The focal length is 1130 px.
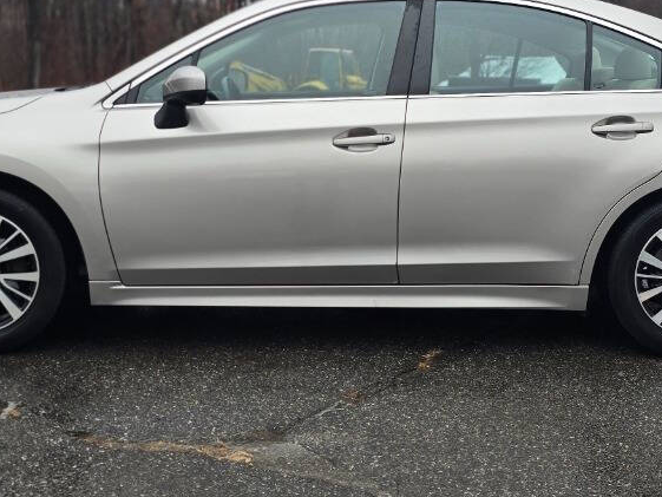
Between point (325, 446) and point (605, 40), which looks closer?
point (325, 446)

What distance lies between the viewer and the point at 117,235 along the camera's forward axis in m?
5.02

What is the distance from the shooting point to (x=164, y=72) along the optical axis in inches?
201

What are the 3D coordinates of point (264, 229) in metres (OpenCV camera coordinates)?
(-0.29, -0.09, 5.01)

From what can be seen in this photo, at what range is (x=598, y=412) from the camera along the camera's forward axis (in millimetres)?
4497

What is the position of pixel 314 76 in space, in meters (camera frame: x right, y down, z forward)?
(-0.07, -0.79, 5.14)

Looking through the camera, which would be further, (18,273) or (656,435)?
(18,273)

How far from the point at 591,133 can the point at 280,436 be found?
6.58 ft

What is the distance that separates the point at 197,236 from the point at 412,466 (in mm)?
1627

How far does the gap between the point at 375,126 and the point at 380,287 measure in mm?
723

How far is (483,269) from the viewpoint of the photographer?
5.08 m

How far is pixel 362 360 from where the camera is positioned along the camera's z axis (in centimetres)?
515

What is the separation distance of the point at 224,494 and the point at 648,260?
7.88 feet

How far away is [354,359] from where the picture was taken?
516cm

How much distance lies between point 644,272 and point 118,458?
2.54 m

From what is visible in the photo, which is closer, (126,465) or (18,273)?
(126,465)

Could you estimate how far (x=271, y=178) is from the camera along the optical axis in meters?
4.97

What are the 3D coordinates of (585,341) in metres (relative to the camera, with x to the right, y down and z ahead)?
(1.25, 0.45, 5.51)

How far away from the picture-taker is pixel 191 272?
16.6ft

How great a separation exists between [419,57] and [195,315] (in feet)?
6.00

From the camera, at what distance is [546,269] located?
5.09 metres
